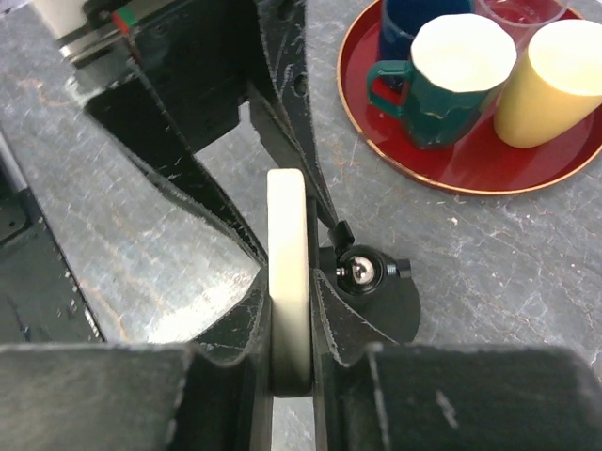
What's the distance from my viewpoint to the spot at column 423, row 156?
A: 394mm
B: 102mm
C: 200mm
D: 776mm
A

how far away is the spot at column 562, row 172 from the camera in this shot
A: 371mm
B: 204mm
A

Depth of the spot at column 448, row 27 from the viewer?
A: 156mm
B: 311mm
B

